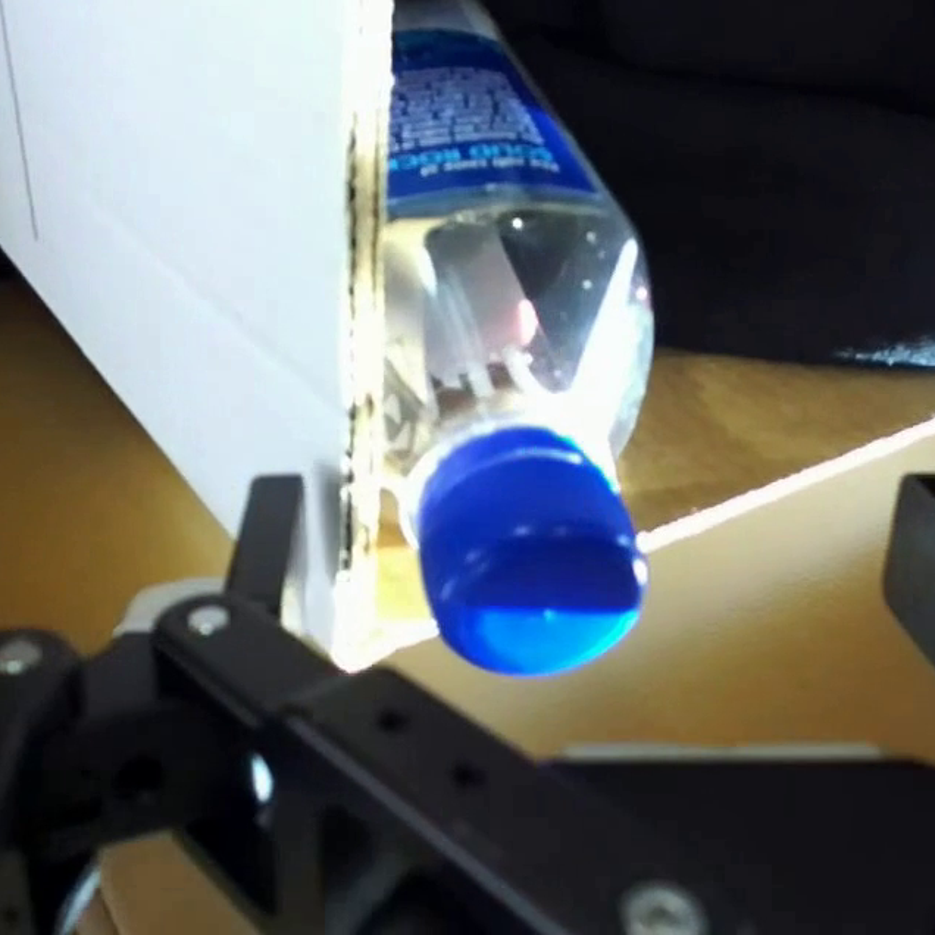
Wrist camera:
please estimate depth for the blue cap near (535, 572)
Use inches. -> 5.6 in
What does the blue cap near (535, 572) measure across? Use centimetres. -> 2.9 cm
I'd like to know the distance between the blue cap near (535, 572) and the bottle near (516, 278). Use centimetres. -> 5.5 cm
